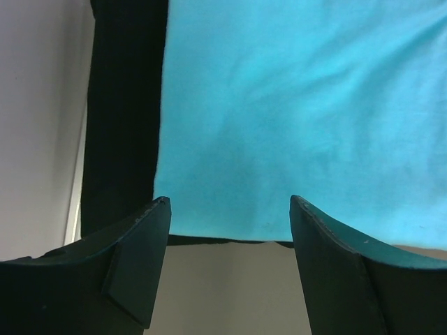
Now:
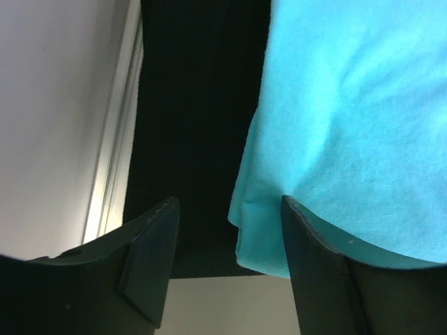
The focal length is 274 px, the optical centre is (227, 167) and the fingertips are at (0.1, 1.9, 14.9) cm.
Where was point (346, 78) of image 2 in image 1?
[232, 82]
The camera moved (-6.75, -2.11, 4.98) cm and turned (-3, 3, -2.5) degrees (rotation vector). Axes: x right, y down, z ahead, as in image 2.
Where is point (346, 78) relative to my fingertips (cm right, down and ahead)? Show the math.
In image 1: (232, 82)
Lens distortion: small
With the camera's turn undone = (232, 82) rotated by (3, -3, 2.5) degrees = (222, 66)
Disparity in x = 222 - 346 = -124 px
Pixels from centre = 222 - 227 = -5 px
Depth = (focal length × move right - pixels from centre × move ahead) / disparity = (274 × (-6.75) - (-5) × 4.98) / (-124) = (-1849.5 - (-24.9)) / (-124) = -1824.6 / (-124) = 14.7 cm
Right of the camera = (x - centre x) × depth / focal length = (346 - 227) × 14.7 / 274 = 6.4 cm
Down from the camera = (y - centre y) × depth / focal length = (78 - 167) × 14.7 / 274 = -4.8 cm
Offset = (right, down, depth) - fingertips = (6.4, -4.8, 14.7) - (0.1, 1.9, 14.9) = (6.3, -6.7, -0.2) cm
Is that point where the fingertips would close? no
